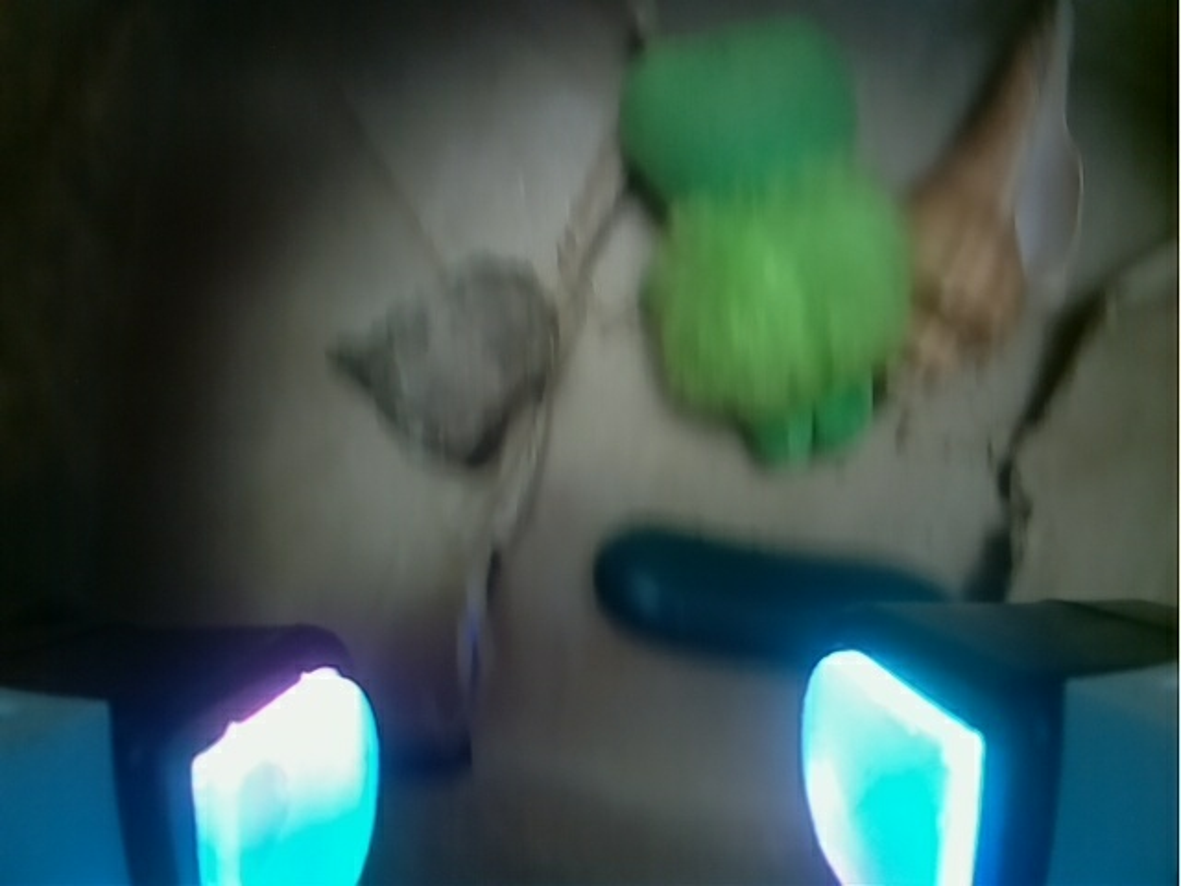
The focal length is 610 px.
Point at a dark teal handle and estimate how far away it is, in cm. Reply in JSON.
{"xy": [757, 580], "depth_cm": 11.1}
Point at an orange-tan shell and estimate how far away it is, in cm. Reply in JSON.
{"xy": [977, 222], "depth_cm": 9.4}
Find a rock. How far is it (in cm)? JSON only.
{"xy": [454, 357], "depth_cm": 9.1}
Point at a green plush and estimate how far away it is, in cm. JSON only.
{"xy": [768, 277], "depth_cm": 8.8}
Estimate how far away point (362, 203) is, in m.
0.11
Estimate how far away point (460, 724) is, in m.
0.13
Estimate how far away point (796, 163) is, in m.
0.09
